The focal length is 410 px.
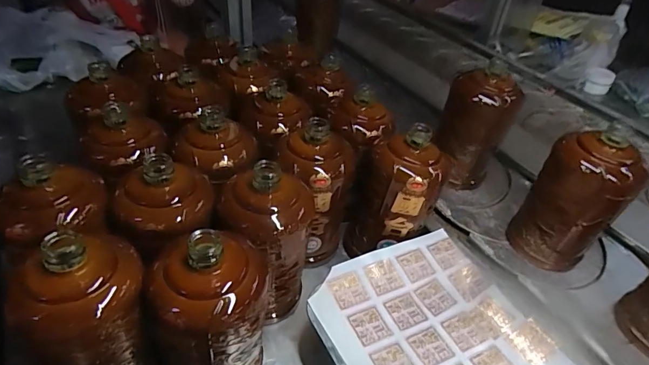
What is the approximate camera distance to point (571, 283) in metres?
0.51

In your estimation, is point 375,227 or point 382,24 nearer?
point 375,227

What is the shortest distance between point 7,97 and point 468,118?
0.80 m

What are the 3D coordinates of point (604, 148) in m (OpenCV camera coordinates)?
(0.299, -0.035, 0.454)

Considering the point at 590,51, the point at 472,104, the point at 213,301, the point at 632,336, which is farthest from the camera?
the point at 590,51

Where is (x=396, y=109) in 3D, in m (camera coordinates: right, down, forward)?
(0.143, -0.145, 0.840)

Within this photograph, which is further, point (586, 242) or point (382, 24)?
point (382, 24)

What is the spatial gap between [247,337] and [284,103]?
28.0 centimetres

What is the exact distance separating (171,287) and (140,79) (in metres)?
0.36

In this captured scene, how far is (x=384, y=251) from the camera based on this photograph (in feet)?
1.53

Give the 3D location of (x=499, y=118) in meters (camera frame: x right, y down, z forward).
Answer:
(0.234, -0.085, 0.568)

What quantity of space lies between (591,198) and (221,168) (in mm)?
393

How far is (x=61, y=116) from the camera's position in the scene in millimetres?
721

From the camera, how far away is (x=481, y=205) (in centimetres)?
60.2

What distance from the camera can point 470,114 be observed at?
57.8cm

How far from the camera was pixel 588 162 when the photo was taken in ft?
1.48

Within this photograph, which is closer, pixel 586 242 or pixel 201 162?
pixel 201 162

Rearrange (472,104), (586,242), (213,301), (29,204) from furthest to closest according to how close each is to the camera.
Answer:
(472,104), (586,242), (29,204), (213,301)

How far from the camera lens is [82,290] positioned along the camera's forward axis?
0.914ft

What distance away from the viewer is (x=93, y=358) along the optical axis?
0.968 ft

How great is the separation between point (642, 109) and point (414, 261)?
747 mm

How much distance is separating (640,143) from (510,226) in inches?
15.01

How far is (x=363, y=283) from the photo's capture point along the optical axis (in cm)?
43.8
